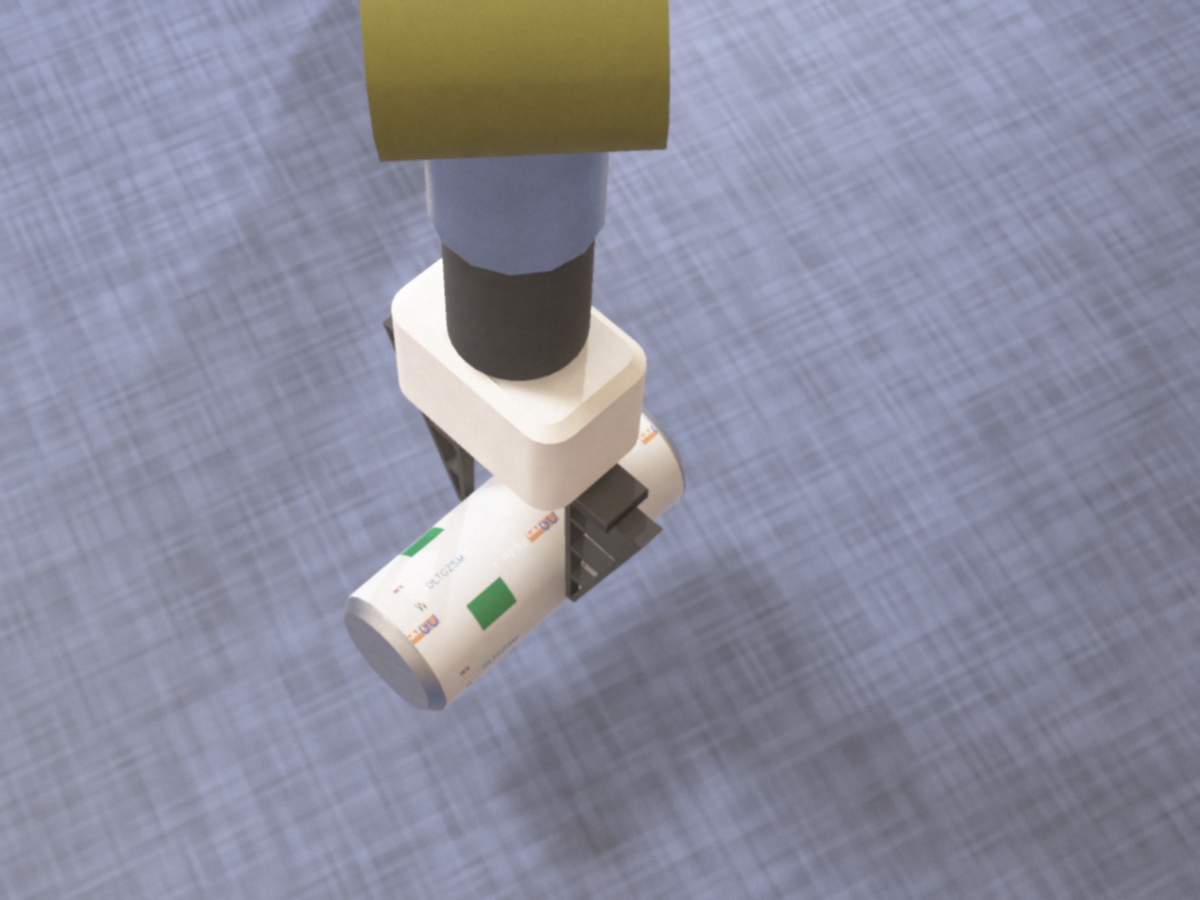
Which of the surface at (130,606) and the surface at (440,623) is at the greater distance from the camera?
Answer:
The surface at (130,606)
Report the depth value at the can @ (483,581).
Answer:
653 millimeters
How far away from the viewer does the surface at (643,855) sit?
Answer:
741 millimeters
